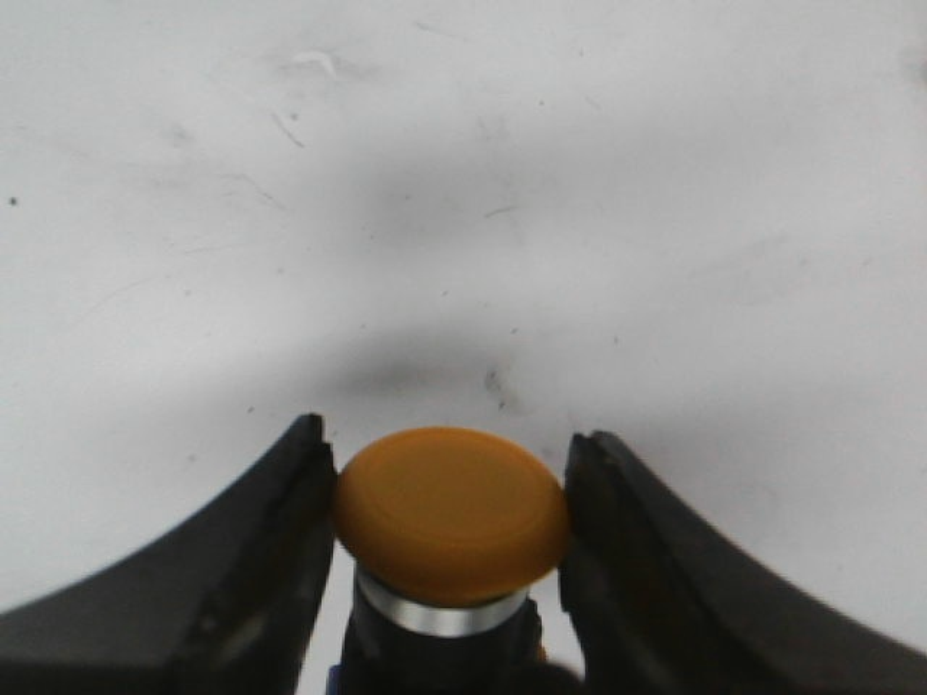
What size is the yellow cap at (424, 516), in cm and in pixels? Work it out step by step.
Physical size ≈ 3.6 cm
Opposite edges: (333, 516), (567, 516)
Size in the image = 567 − 333 = 234 px
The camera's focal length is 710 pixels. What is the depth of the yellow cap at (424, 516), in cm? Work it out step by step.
Depth = focal length × physical size ÷ size in the image = 710 × 3.6 ÷ 234 = 10.9 cm
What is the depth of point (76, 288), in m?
0.197
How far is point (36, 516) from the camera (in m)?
0.203
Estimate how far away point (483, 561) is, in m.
0.100
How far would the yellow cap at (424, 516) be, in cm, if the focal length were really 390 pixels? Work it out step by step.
Depth = focal length × physical size ÷ size in the image = 390 × 3.6 ÷ 234 = 6.0 cm
